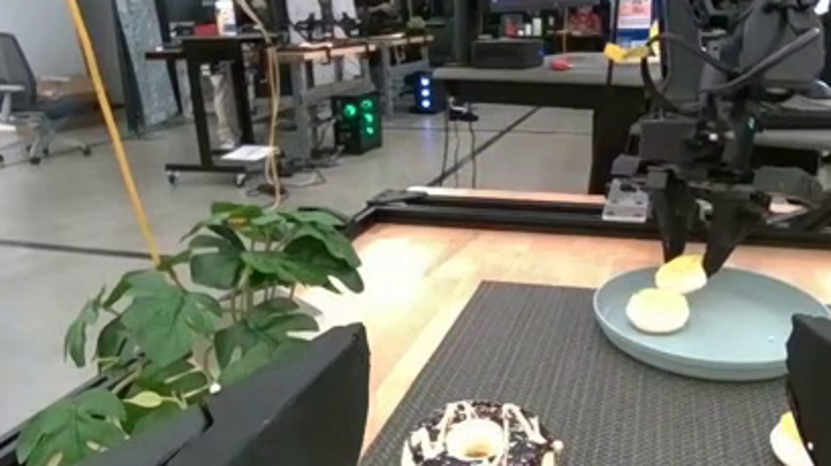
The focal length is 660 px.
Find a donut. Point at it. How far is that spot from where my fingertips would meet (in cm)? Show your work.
Where the fingertips would meet: at (573, 336), depth ~ 11.0 cm
Donut: at (481, 448), depth ~ 35.4 cm
Ahead = object depth - fingertip depth = 35.4 - 11.0 = 24.4 cm
Right of the fingertips ~ -2.7 cm
Down from the fingertips ~ 10.3 cm
Total distance = sqrt(ahead**2 + right**2 + down**2) = sqrt(24.4**2 + (-2.7)**2 + 10.3**2) = 26.6 cm
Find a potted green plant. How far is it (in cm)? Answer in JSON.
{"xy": [197, 317], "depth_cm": 35.8}
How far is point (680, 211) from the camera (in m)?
0.588
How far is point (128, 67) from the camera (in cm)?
468.2
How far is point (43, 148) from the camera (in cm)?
488.0
